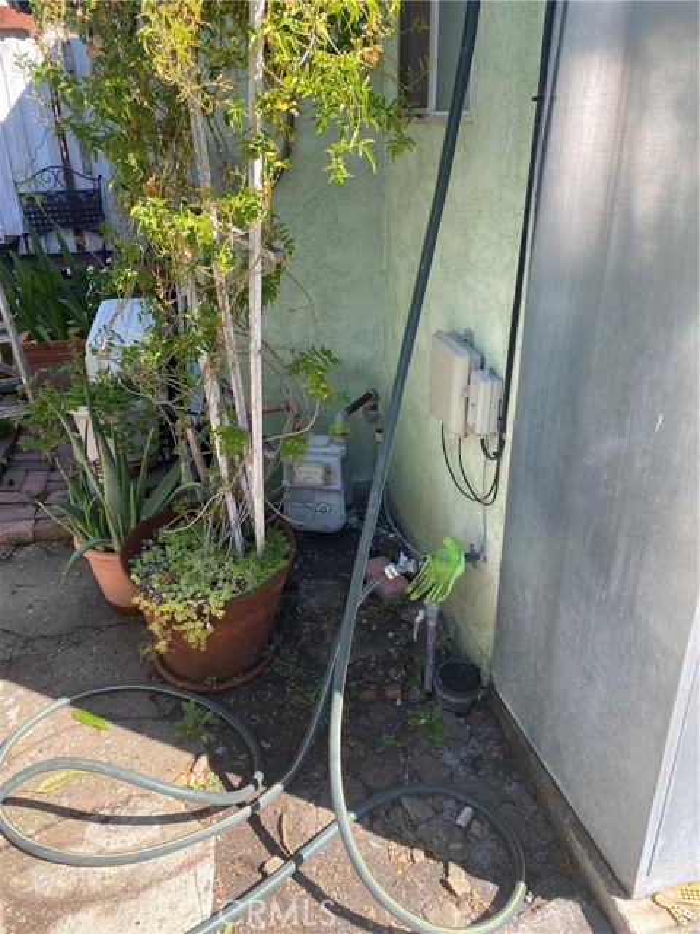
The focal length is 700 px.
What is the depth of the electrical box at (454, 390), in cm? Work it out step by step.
Endpoints: (459, 334), (451, 434)
Real span ≈ 27.2 cm
Span in the image = √((459 − 451)² + (434 − 334)²) = 100 px
Depth = focal length × real span / span in the image = 700 × 27.2 / 100 = 190.4 cm
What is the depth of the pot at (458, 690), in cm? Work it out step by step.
Endpoints: (458, 659), (458, 716)
Real span ≈ 15.1 cm
Span in the image = 716 − 659 = 57 px
Depth = focal length × real span / span in the image = 700 × 15.1 / 57 = 185.4 cm
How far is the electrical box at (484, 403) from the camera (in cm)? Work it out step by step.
Endpoints: (485, 368), (478, 437)
Real span ≈ 16.9 cm
Span in the image = √((485 − 478)² + (437 − 368)²) = 69 px
Depth = focal length × real span / span in the image = 700 × 16.9 / 69 = 171.4 cm
